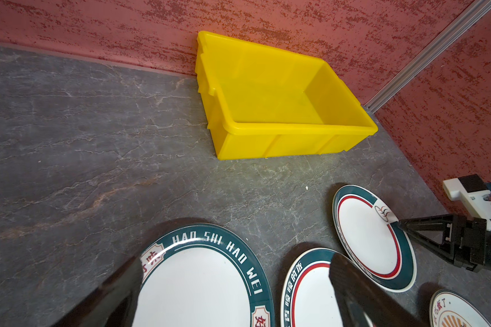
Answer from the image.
Vertical misalignment, gripper frame, to the hao shi hao wei plate at (205,283): how much and which way?
Options: 150 millimeters down | 150 millimeters up
150 millimeters down
How far to the side of the end effector does the hao shi hao wei plate at (205,283) lie?
Options: 38 millimeters right | 38 millimeters left
38 millimeters left
In this wrist-cam shot, is the lettered teal-rimmed plate at (376,244) right of the fingers?
Options: Yes | No
Yes
how far in front of the tool tip is the lettered teal-rimmed plate at (376,244), along the approach
Options: 196 millimeters | 130 millimeters
196 millimeters
